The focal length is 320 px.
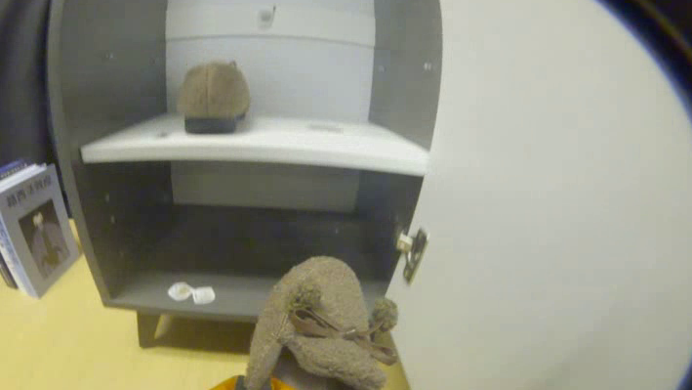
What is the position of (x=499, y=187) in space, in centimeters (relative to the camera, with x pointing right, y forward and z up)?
(10.9, 20.8, 1.2)

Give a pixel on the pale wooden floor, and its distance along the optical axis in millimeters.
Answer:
[55, 382], 206 millimeters

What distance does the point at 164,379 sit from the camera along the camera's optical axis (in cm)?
27.7

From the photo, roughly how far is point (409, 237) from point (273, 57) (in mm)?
375

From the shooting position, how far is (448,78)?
268mm

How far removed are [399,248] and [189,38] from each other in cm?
47.4

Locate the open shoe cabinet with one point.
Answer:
(250, 148)

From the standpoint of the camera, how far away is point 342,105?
51.9 centimetres

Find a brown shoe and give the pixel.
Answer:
(323, 338)

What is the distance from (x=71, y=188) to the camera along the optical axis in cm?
21.0

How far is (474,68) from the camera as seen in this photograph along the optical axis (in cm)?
22.5

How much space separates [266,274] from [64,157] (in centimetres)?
27.1

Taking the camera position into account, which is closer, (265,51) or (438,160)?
(438,160)

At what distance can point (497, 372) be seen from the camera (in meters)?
0.168

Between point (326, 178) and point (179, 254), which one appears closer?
point (179, 254)

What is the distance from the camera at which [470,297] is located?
220mm

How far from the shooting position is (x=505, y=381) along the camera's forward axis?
158mm

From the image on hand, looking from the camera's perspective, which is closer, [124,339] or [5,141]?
[124,339]

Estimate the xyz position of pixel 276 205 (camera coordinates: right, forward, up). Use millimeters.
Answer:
(-120, 551, -21)

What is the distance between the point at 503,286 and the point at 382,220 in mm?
245
